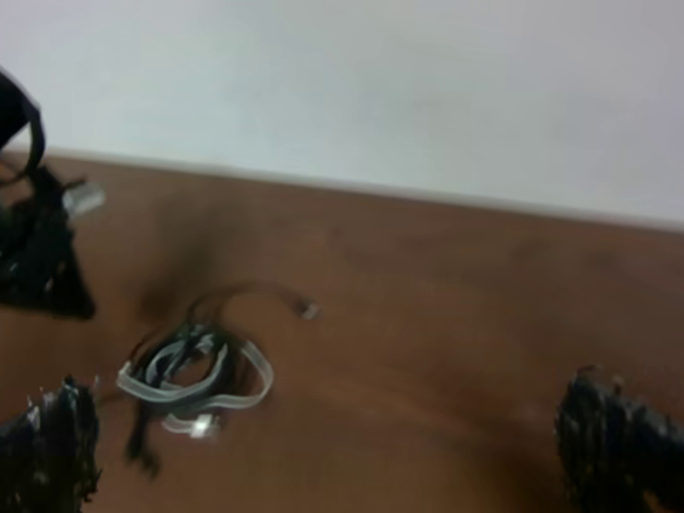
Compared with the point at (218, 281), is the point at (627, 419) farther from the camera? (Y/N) N
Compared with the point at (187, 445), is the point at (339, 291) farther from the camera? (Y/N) Y
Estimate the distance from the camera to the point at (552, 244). approx. 58.8 cm
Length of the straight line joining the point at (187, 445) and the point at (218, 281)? approx. 21.3 cm
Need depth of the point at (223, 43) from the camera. approx. 60.6 cm
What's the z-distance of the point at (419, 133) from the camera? approx. 60.6 cm
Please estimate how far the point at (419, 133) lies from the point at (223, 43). approx. 28.8 cm
